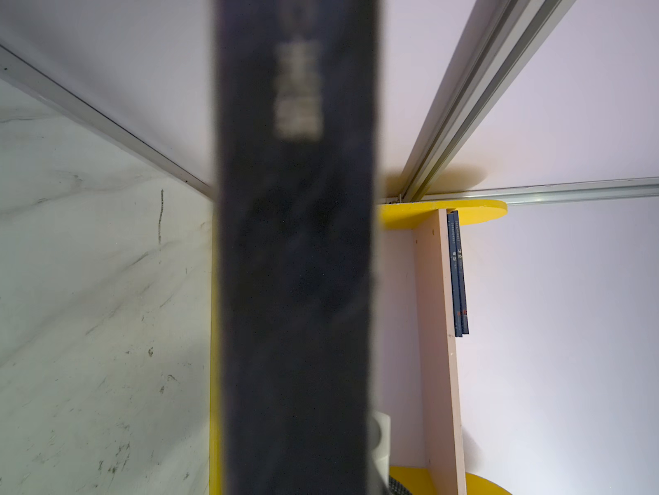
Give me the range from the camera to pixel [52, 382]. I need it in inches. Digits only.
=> 8.7
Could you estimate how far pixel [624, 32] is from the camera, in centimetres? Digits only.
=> 24.0
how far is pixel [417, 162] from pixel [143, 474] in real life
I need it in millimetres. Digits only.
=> 543
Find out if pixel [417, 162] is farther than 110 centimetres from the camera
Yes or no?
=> No.
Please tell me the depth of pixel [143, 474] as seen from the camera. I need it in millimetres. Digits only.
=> 317
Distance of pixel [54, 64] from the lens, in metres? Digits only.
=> 0.231
